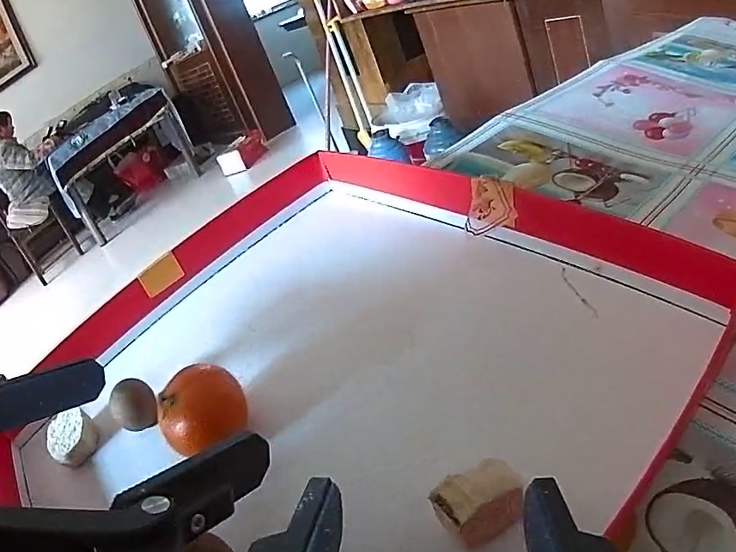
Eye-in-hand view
* **depth reading for the pale fruit chunk @ x=478, y=503:** 12.9 cm
* **the pale fruit chunk @ x=478, y=503 breadth:** 2.3 cm
